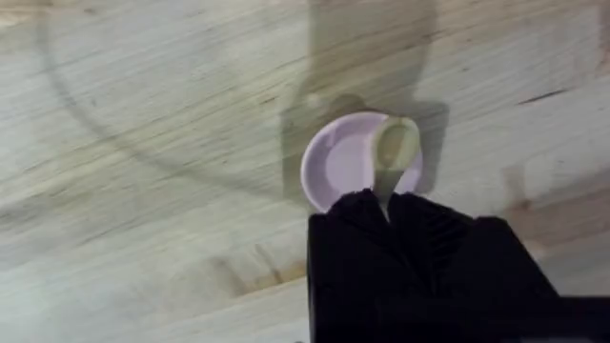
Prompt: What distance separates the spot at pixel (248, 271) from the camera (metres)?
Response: 0.272

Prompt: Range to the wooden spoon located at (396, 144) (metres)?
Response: 0.195

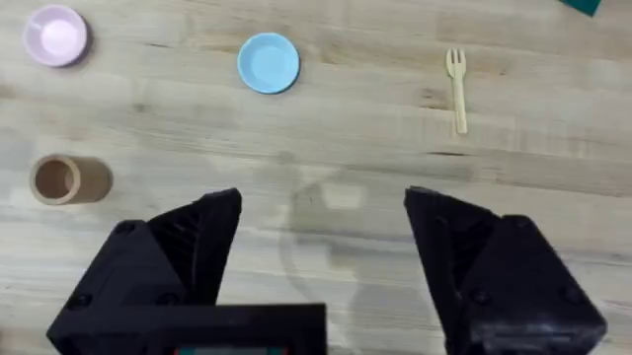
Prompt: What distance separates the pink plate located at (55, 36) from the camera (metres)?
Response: 0.463

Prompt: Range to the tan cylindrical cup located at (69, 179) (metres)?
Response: 0.442

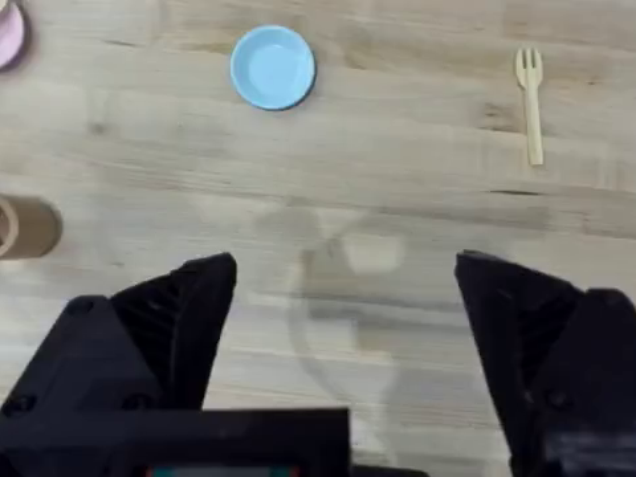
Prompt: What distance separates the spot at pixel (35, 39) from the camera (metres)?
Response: 0.471

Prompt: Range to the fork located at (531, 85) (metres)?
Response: 0.458

